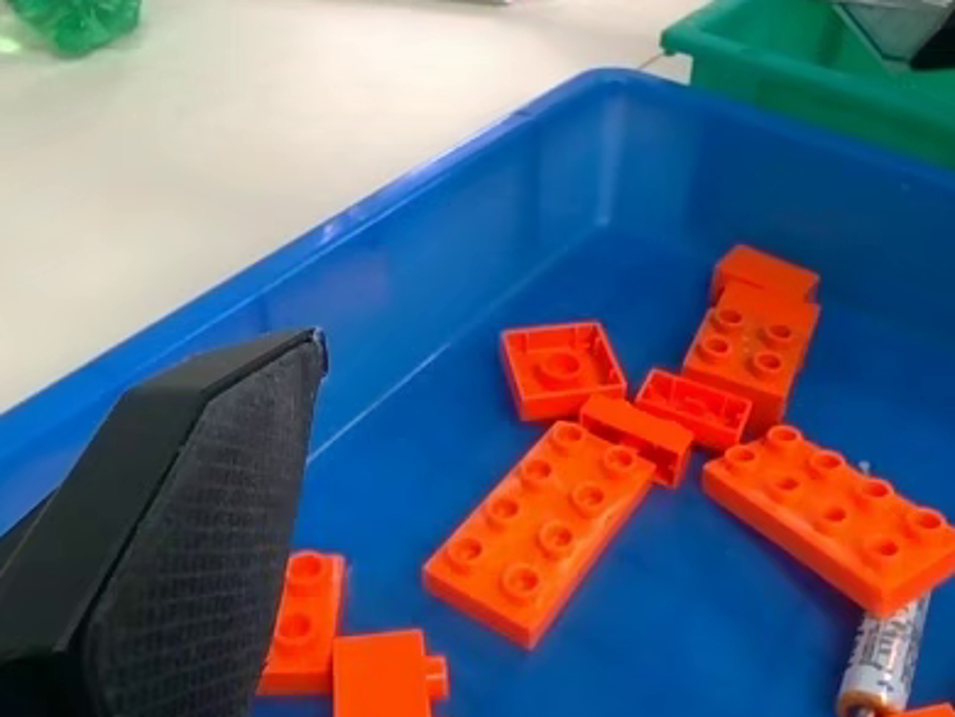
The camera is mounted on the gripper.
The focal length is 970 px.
Query: Estimate the real-world distance between the green bin located at 777,62 and the orange toy brick located at 880,546. Report lengths in centimetres.
Result: 16.9 cm
Query: Report the longest visible dimension of the orange toy brick located at 880,546. Report lengths in centimetres.
Result: 5.6 cm
Query: Could you work out the distance between the battery located at 875,688 and the blue bin located at 684,674 in centimetres?
Result: 4.0 cm
Query: Please report the distance between the lens and the orange toy brick located at 880,546. Report lengths in centimetres.
Result: 21.6 cm
Query: Can you tell me whether the blue bin located at 684,674 or the green bin located at 777,62 is closer to the camera?
Result: The blue bin
